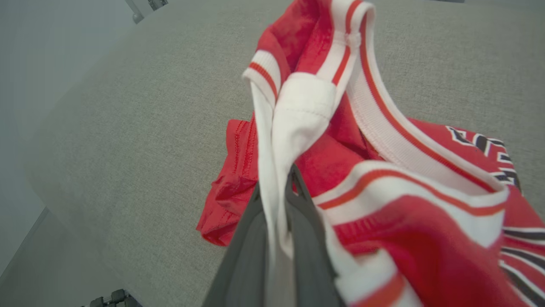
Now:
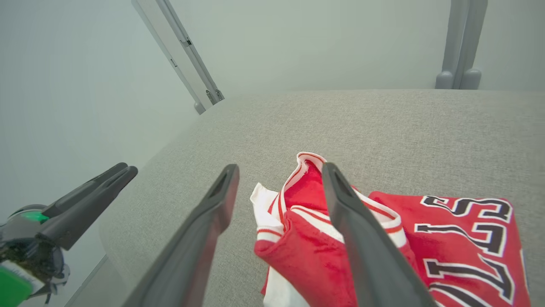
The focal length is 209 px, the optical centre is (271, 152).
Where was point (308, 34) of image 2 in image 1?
out of view
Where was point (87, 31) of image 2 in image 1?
out of view
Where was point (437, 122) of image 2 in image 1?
[416, 34]
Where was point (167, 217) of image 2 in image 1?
[93, 151]
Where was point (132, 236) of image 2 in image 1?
[56, 175]
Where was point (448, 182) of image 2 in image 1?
[416, 104]
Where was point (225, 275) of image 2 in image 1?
[159, 212]
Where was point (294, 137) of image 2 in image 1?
[246, 50]
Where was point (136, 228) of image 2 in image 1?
[58, 166]
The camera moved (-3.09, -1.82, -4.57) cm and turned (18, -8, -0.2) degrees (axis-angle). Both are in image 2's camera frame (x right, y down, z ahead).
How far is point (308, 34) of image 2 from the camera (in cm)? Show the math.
Same point in image 1: out of view, so can't triangulate
Depth by eye ≈ 63.8 cm
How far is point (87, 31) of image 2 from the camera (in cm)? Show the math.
Same point in image 1: out of view, so can't triangulate
Depth by eye ≈ 59.9 cm
